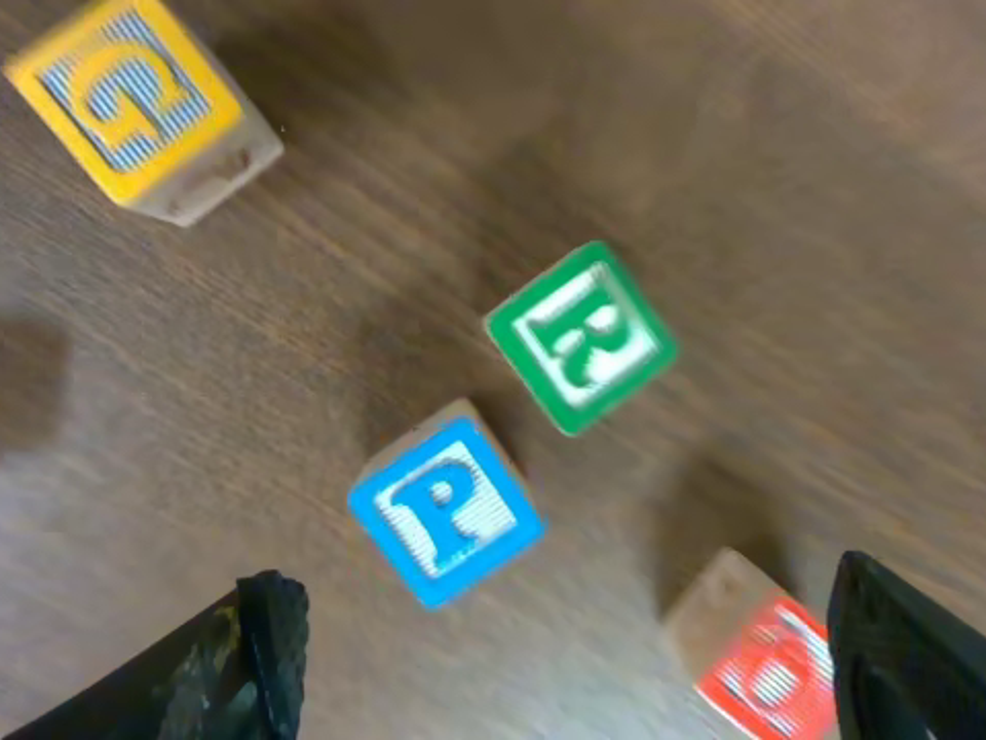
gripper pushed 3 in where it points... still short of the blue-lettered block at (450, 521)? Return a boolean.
false
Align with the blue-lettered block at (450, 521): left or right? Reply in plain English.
The side of the gripper that the blue-lettered block at (450, 521) is on is the left.
